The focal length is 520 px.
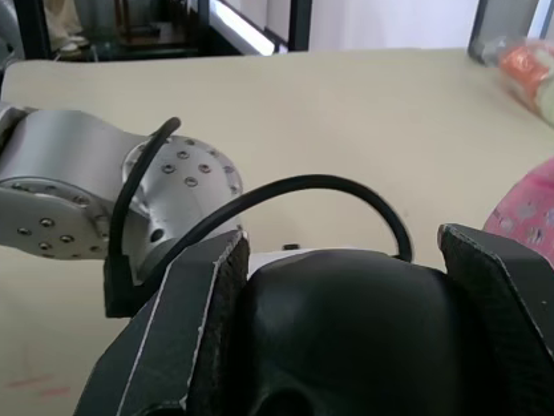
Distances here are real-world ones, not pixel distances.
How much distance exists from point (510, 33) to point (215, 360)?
79.1 cm

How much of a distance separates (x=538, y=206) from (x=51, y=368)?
25.7 cm

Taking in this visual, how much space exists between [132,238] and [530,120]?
53.3 cm

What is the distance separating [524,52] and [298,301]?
66.7 centimetres

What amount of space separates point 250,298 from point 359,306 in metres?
0.018

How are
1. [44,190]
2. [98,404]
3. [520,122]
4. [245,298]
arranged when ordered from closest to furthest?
[98,404], [245,298], [44,190], [520,122]

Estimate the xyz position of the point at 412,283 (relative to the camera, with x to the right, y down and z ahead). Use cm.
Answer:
(2.0, 1.1, 7.8)

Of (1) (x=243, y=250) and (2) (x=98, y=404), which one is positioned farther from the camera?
(1) (x=243, y=250)

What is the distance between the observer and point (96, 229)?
0.726 feet

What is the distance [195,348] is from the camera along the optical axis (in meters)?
0.061

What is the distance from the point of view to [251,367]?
0.070 m

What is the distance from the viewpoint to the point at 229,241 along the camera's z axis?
3.39 inches

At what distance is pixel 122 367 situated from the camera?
62 millimetres

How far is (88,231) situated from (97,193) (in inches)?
0.75

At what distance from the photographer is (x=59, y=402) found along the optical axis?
0.250m

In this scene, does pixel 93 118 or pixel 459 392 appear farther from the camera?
pixel 93 118

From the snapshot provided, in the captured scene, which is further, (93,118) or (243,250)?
(93,118)

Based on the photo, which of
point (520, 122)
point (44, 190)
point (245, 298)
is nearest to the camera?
point (245, 298)

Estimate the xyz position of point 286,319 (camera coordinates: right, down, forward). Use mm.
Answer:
(1, 15, 72)

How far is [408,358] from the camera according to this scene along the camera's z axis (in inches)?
2.62

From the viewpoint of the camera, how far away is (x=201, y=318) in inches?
2.57

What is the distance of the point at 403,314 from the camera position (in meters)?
0.072

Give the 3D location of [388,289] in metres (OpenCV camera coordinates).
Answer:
(0.016, 0.012, 0.076)
